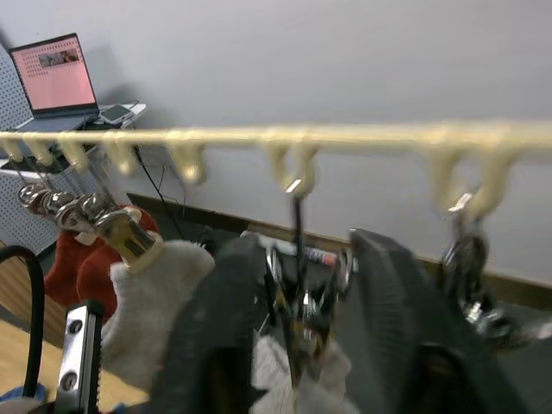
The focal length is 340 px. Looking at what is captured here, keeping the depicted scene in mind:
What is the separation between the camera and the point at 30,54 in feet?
3.35

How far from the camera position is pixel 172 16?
85.9 centimetres

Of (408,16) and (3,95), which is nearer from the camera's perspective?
(408,16)

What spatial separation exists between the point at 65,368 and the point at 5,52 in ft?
4.84

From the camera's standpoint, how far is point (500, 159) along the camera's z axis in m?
0.09

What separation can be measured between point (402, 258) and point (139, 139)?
10.6 cm

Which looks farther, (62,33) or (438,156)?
(62,33)

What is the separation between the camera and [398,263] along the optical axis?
3.07 inches

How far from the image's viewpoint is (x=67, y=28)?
105.2cm

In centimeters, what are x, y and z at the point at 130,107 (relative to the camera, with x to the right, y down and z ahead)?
(-44.1, -28.9, 100.6)

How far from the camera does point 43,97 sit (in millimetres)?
1069

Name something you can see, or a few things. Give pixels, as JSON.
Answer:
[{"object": "metal clip", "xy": [297, 306]}]

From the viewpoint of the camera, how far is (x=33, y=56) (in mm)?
1019

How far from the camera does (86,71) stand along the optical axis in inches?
38.29

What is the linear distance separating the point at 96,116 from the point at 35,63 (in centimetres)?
27.4

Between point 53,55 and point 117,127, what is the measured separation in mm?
330

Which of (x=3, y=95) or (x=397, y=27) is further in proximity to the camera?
(x=3, y=95)

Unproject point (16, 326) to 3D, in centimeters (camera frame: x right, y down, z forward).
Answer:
(-34.7, 16.5, 44.1)
